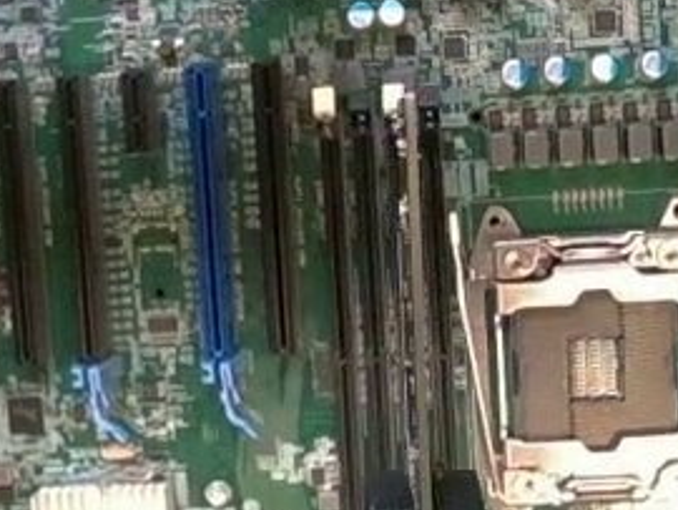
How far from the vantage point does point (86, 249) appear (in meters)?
0.304

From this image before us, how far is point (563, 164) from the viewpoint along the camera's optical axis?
296mm

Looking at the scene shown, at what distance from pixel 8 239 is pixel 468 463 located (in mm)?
159

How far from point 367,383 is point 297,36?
110mm

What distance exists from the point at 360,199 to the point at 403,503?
0.171 metres

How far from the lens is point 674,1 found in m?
0.295

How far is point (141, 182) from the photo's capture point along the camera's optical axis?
31.2 centimetres

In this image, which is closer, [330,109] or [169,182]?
[330,109]

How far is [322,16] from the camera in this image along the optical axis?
30.3cm

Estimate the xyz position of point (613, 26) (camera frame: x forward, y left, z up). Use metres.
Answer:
(0.295, -0.083, 0.069)

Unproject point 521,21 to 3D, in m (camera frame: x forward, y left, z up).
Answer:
(0.299, -0.055, 0.071)

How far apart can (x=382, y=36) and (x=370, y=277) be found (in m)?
0.074

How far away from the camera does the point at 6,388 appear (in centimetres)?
32.1

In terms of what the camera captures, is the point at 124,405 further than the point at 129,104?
Yes

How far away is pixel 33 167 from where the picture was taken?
308 millimetres

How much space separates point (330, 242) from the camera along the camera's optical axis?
0.995ft

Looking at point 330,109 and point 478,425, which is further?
point 478,425

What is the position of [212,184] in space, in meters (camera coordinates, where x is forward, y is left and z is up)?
(0.300, 0.039, 0.022)

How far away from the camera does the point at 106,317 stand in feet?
1.036

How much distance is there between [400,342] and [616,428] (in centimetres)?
7.2

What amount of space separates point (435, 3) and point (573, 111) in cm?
5.3
